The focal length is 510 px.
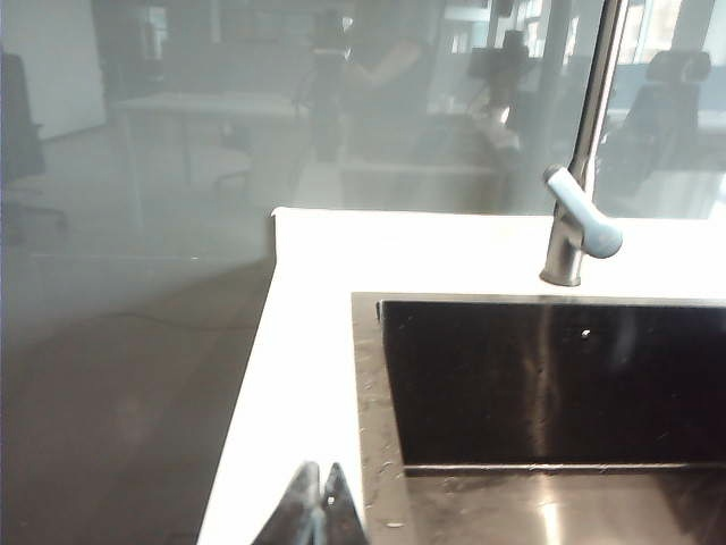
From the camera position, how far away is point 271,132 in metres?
0.59

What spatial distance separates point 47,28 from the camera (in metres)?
0.53

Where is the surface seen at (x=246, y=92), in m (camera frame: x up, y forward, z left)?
(0.200, 0.571, 0.139)

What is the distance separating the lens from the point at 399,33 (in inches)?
22.07

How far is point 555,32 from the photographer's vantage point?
573mm

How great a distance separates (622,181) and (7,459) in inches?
35.88

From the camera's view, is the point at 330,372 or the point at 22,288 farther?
the point at 22,288

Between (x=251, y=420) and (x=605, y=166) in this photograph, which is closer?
(x=251, y=420)

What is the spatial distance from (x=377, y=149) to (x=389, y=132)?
24mm

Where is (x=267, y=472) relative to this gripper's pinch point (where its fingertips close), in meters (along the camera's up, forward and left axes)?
(-0.075, 0.199, 0.051)

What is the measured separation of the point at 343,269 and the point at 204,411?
0.30m

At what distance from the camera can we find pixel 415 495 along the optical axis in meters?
0.55

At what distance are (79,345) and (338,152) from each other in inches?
16.40

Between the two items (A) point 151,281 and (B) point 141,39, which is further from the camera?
(A) point 151,281

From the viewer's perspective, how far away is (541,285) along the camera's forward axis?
58.4 centimetres

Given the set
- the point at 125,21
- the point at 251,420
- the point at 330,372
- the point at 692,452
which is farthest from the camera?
the point at 692,452

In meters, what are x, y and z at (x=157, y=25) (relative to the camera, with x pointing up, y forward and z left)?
(0.257, 0.536, 0.223)

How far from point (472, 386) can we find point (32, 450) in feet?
2.03

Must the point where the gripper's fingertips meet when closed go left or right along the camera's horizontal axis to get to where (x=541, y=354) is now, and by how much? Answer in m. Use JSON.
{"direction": "right", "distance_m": 0.187}

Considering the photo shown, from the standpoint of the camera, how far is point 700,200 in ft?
2.17

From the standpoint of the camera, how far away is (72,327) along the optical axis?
65.9 centimetres

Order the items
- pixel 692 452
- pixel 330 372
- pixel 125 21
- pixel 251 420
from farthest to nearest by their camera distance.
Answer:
1. pixel 692 452
2. pixel 125 21
3. pixel 330 372
4. pixel 251 420

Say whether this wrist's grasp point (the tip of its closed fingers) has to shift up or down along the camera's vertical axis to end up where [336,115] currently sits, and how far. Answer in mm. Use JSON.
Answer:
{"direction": "up", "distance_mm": 219}

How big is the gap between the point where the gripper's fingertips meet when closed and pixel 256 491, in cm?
20.9

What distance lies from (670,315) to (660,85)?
0.27 meters

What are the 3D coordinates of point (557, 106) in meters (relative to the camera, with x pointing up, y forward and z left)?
(0.196, 0.606, -0.216)

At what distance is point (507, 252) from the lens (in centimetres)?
64.5
